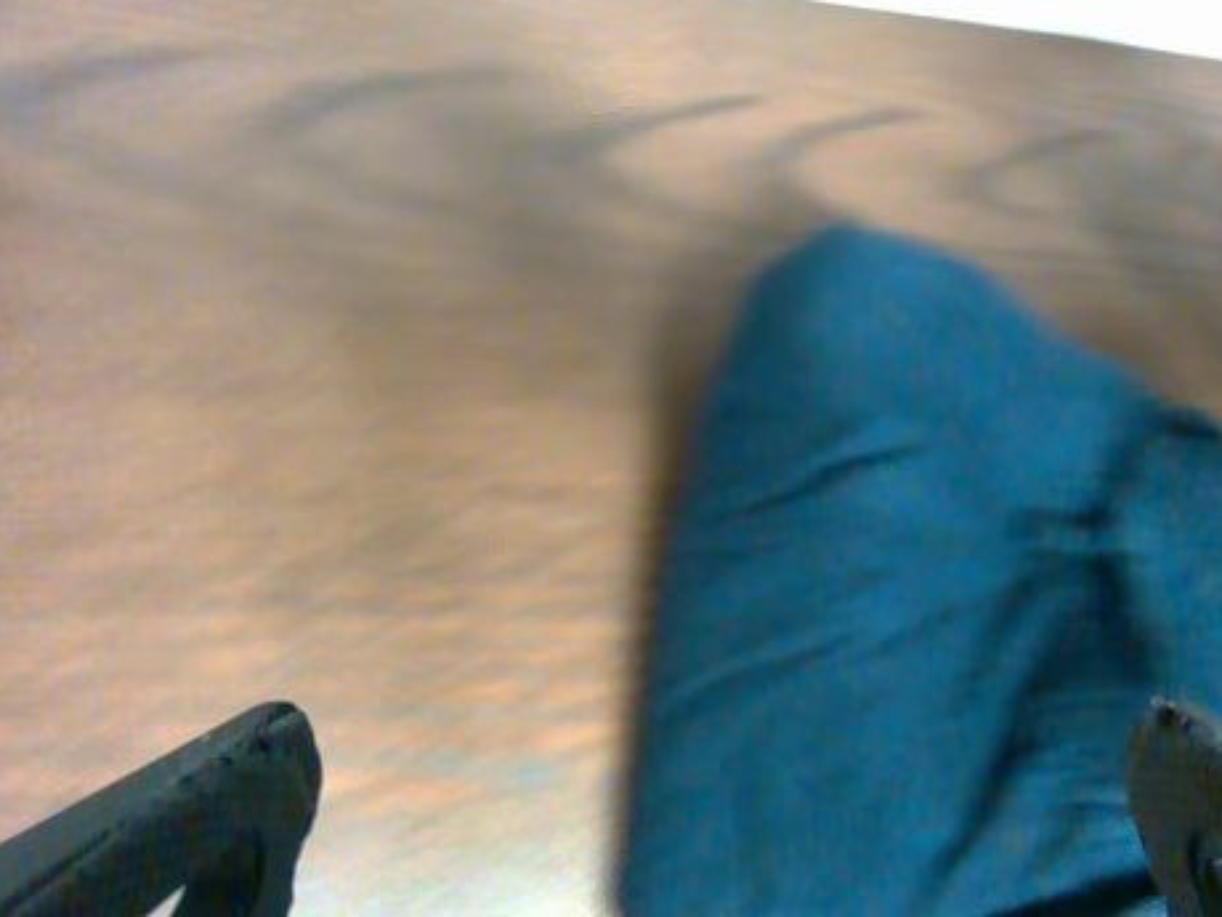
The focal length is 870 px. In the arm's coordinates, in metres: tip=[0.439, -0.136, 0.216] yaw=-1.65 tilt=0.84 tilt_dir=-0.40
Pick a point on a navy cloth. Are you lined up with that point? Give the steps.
Navy cloth: at (981, 540)
Going straight down, the gripper lands at: (504, 731)
Gap right in the image ≈ 0.184 m
Gap up in the image ≈ 0.077 m
Image right, in the arm's axes = (cos(yaw), sin(yaw)) = (cos(-1.65), sin(-1.65)) = (-0.079, -0.997)
Image up, in the arm's axes = (-sin(yaw), cos(yaw)) = (0.997, -0.079)
Move = gap right × image right + gap up × image up = 0.184 × (-0.079, -0.997) + 0.077 × (0.997, -0.079) = (0.062, -0.190) m
New position = tip + move = (0.439, -0.136) + (0.062, -0.190) = (0.501, -0.326) m
Distance to move = √(0.062² + (-0.190)²) = 0.200 m
Lined up (within 0.02 m)? 0.200 ≥ 0.02, so no
